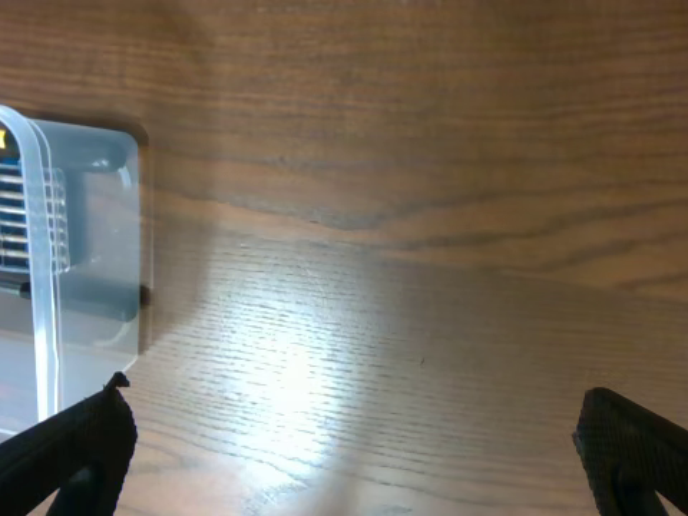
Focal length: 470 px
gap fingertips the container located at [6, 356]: 14.7 inches
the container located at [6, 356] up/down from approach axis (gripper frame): 5.8 inches down
